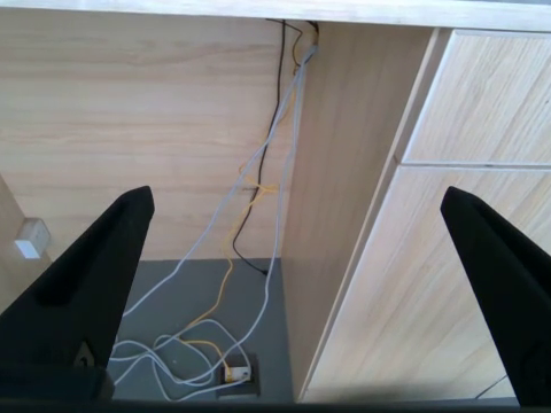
<question>Could you tell me how far apart the floor at 216,333 and the spot at 231,156 really are? Roughly is fine.</question>
<answer>About 0.48 metres</answer>
<question>In the actual world, the spot at 206,41 is how far from the spot at 264,157? Roughly is fine.</question>
<answer>About 0.29 metres</answer>
<question>What's the camera depth reading for the spot at 447,132? Roughly is fine.</question>
<answer>About 0.36 metres</answer>
<question>closer one? the floor at 216,333 / the spot at 373,162</question>
<answer>The spot at 373,162</answer>
